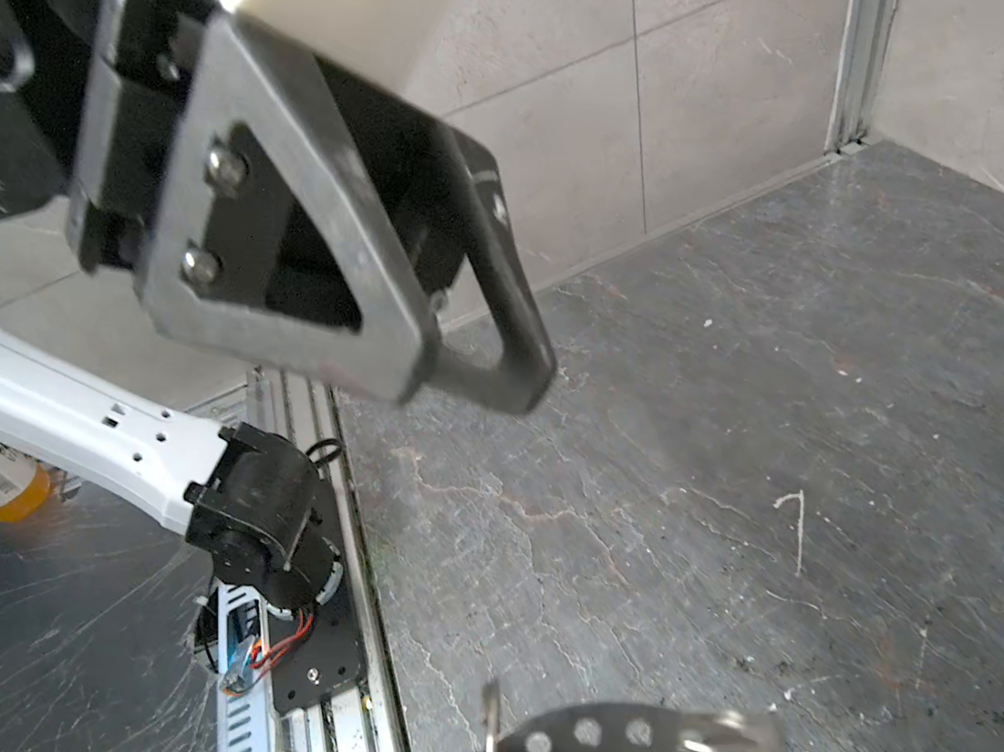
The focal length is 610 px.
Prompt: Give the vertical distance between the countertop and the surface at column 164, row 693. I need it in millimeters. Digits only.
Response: 0

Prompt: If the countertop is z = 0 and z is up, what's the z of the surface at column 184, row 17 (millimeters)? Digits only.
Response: 391

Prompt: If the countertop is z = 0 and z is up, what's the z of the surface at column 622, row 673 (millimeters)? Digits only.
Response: 0

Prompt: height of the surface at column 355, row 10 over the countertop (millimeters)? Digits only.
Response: 383

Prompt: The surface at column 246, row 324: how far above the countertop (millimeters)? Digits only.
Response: 348

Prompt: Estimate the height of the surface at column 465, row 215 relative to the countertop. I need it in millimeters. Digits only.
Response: 341

